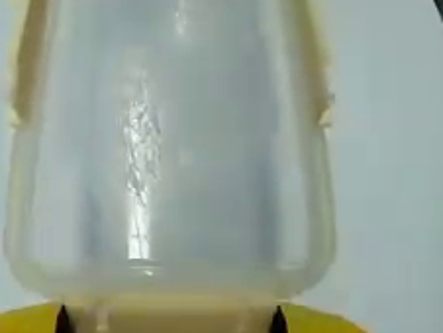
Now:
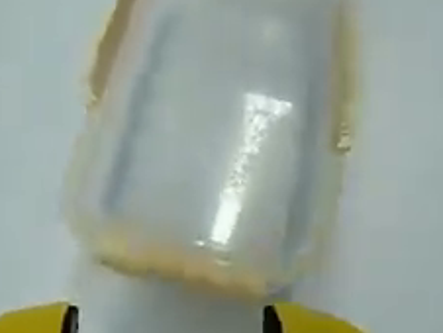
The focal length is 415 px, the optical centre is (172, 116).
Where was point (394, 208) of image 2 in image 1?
[334, 108]
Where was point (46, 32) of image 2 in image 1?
out of view
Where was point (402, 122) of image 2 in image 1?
[323, 38]
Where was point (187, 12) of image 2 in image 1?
out of view
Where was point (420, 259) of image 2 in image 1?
[370, 145]
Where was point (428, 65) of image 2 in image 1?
out of view
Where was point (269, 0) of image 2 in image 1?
out of view
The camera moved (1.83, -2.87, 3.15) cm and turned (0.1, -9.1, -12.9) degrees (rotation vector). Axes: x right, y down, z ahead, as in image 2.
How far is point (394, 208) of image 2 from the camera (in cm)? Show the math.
Same point in image 1: (334, 108)
Lens distortion: too large to triangulate
Depth ~ 20.9 cm
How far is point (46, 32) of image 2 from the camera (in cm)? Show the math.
Same point in image 1: out of view, so can't triangulate
Depth ~ 28.5 cm
